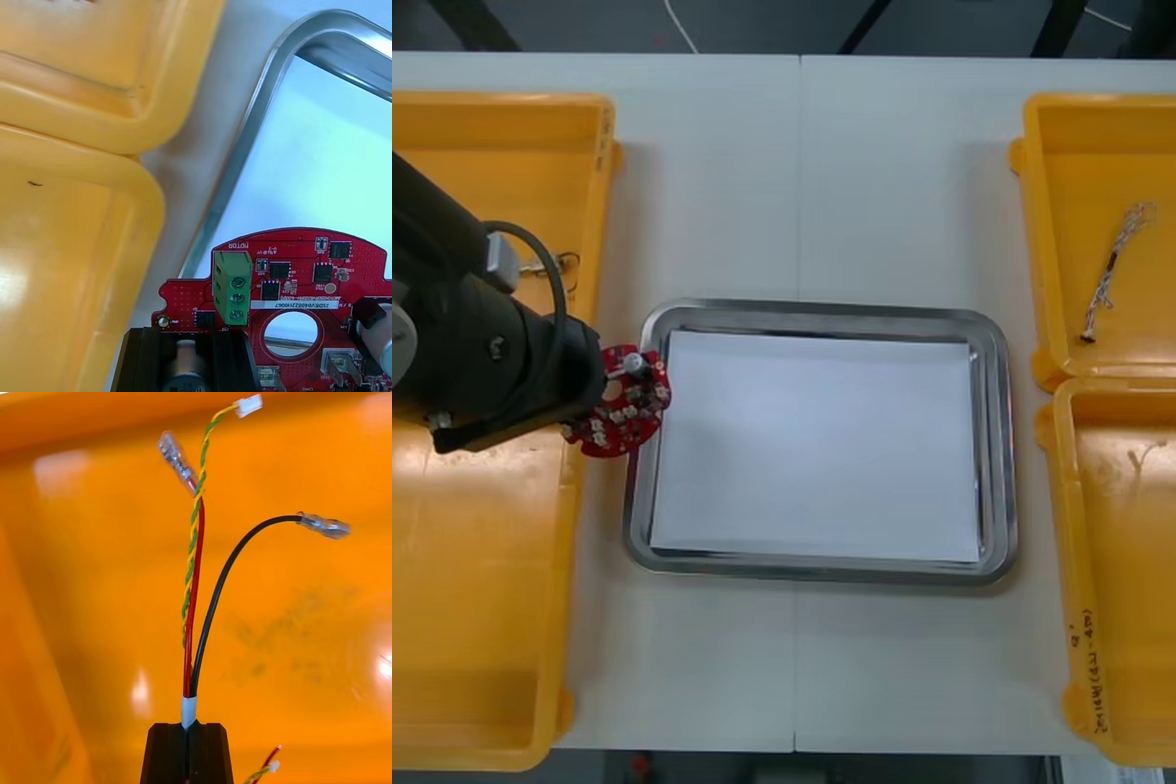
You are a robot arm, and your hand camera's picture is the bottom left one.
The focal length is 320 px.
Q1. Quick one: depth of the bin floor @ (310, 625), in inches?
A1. 8.0 inches

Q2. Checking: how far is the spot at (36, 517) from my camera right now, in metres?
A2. 0.186 metres

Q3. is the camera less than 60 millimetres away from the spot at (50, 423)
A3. nope

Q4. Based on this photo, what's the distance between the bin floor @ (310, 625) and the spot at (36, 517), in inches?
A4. 7.0 inches

